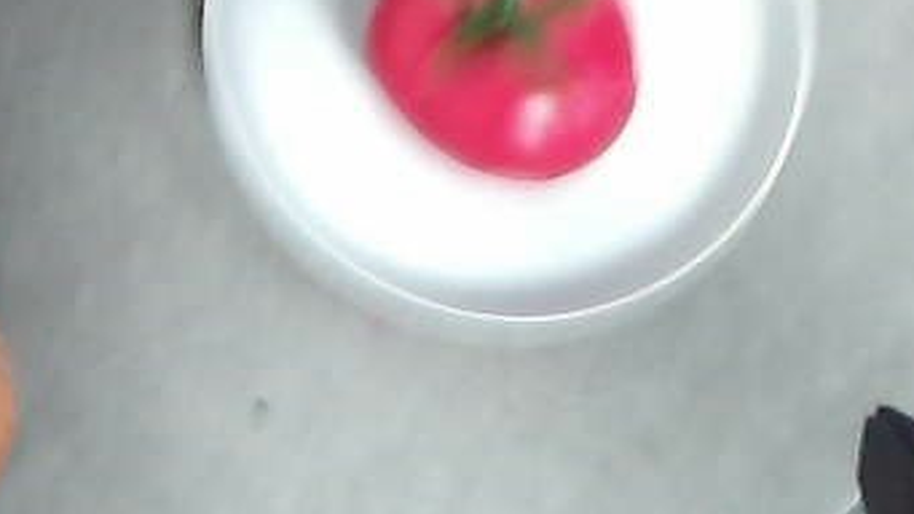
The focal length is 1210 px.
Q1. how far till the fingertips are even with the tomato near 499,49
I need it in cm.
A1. 22

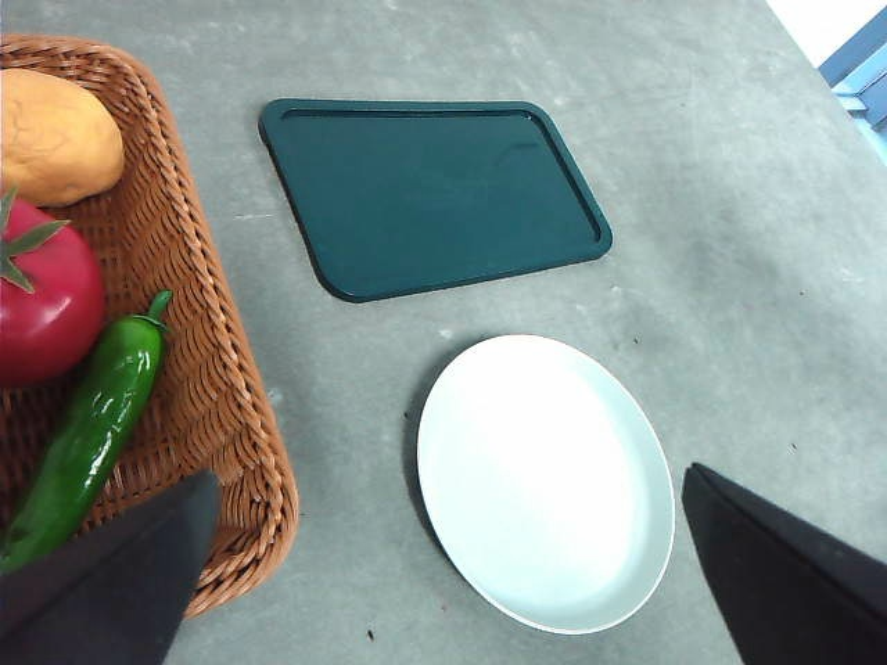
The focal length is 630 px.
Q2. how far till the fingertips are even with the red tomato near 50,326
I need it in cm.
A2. 14

